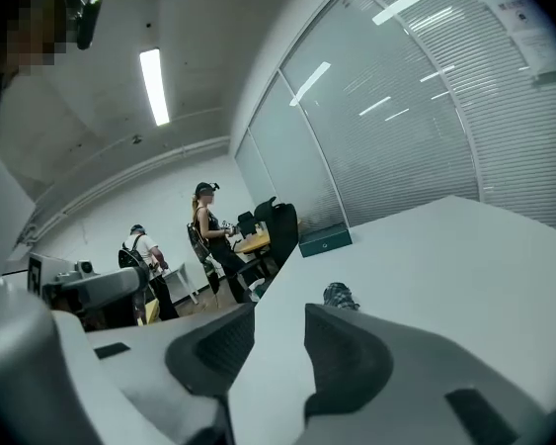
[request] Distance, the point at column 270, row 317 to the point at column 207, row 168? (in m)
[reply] 3.26 m
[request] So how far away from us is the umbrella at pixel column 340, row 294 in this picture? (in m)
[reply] 0.29 m
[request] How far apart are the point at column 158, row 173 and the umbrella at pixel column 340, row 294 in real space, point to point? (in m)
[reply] 3.60 m
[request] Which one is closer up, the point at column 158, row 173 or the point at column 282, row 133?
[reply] the point at column 282, row 133
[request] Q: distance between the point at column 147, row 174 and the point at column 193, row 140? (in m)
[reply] 1.16 m
